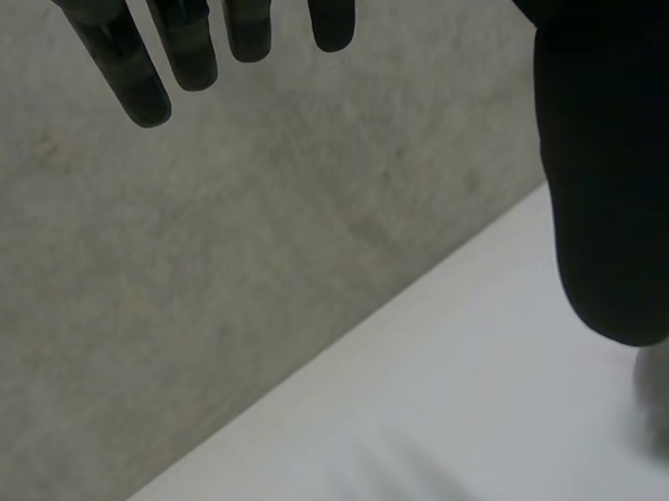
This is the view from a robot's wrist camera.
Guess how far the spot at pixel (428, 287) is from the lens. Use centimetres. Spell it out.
Sixty-eight centimetres
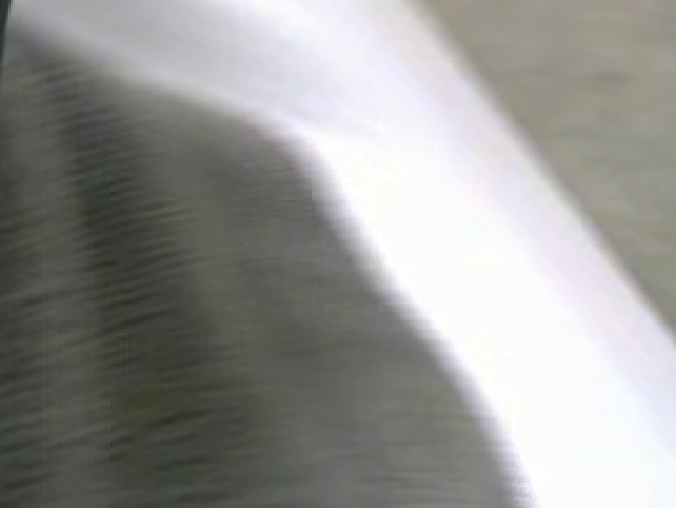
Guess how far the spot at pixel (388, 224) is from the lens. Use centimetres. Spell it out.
Forty-four centimetres
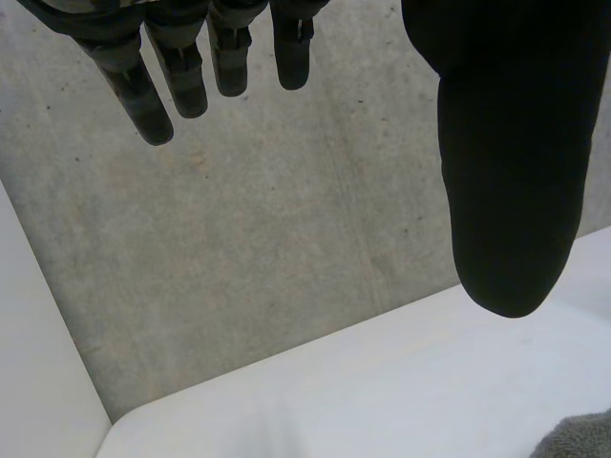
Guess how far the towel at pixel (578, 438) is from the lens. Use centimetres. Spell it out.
Thirty-seven centimetres
